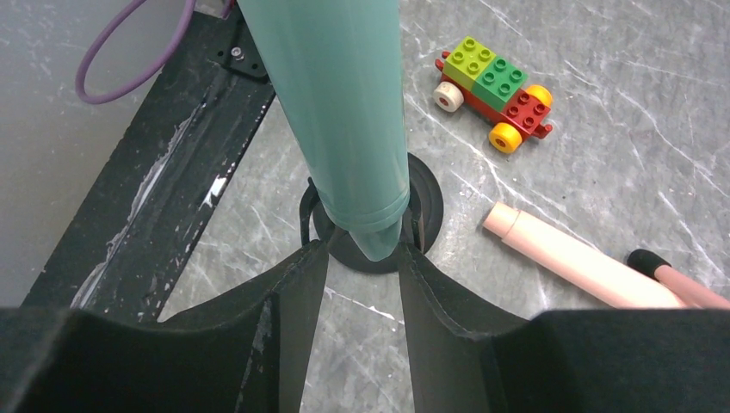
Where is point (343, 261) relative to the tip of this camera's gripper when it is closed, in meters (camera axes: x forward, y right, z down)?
(0.173, -0.018, 0.030)

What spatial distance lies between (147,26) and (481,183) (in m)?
0.384

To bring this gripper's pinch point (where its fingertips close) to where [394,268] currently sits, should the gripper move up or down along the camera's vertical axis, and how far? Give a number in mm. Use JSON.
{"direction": "down", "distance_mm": 37}

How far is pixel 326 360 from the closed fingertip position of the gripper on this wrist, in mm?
200

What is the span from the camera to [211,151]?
1.177ft

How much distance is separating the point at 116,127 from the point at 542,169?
16.26 inches

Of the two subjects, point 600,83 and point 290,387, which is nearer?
point 290,387

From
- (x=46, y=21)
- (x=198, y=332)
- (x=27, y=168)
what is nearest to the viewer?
(x=198, y=332)

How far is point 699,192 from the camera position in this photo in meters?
0.327

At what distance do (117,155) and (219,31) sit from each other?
0.529 ft

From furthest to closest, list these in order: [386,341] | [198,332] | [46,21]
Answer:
1. [46,21]
2. [386,341]
3. [198,332]

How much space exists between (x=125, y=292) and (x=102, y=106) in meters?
0.191

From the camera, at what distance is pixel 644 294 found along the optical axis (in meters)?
0.279

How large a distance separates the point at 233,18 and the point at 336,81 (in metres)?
0.358

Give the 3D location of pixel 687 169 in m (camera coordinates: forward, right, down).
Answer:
(0.333, 0.284, -0.032)

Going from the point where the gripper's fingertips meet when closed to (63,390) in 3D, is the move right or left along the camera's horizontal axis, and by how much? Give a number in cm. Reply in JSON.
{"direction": "left", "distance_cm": 2.1}

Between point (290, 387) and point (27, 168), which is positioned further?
point (27, 168)

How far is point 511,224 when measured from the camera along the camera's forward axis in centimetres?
30.4

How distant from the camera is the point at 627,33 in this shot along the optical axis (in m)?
0.367

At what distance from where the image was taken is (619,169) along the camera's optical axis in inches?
13.21

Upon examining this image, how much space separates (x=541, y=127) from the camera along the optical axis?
32.4cm

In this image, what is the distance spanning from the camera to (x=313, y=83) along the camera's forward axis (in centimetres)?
9.8

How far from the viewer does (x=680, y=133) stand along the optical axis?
1.116 feet

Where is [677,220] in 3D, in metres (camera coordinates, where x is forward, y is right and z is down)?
(0.322, 0.267, 0.014)

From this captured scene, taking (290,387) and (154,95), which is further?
(154,95)

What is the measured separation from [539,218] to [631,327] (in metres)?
0.322

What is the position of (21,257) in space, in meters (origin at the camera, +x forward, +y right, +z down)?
(0.342, -0.323, 0.049)
